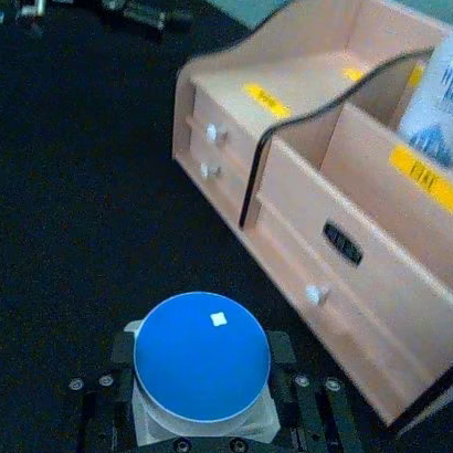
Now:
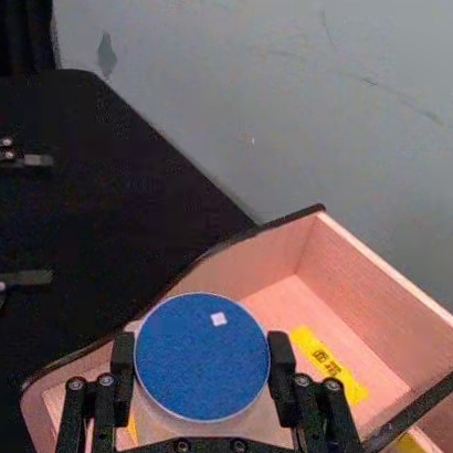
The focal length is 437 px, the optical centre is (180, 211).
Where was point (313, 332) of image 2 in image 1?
[360, 73]
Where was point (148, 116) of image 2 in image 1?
[219, 2]
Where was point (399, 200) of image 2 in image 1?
[423, 11]
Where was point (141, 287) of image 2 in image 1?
hidden
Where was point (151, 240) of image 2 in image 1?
hidden
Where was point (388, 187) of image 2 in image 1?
[416, 3]
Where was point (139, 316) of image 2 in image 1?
[250, 36]
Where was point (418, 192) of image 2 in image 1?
[437, 0]
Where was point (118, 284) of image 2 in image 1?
hidden
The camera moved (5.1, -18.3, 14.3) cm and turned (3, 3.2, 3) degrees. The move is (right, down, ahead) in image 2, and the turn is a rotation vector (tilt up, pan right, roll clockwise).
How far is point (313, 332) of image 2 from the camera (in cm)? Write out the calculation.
Same point in image 1: (360, 73)
Lens distortion: small
Without the rotation = (360, 73) rotated by (-3, -3.2, -3) degrees = (323, 92)
Disparity in y = 92 - 332 = -240 px
Pixels from centre = 92 - 211 = -119 px
Depth = (focal length * move down - pixels from centre * move ahead) / disparity = (437 * (-18.3) - (-119) * 14.3) / (-240) = (-7997.1 - (-1701.7)) / (-240) = -6295.4 / (-240) = 26.2 cm
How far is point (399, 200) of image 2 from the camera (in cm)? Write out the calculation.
Same point in image 1: (423, 11)
Lens distortion: small
Without the rotation = (423, 11) rotated by (-3, -3.2, -3) degrees = (377, 32)
Disparity in y = 32 - 200 = -168 px
Pixels from centre = 32 - 211 = -179 px
Depth = (focal length * move down - pixels from centre * move ahead) / disparity = (437 * (-18.3) - (-179) * 14.3) / (-168) = (-7997.1 - (-2559.7)) / (-168) = -5437.4 / (-168) = 32.4 cm
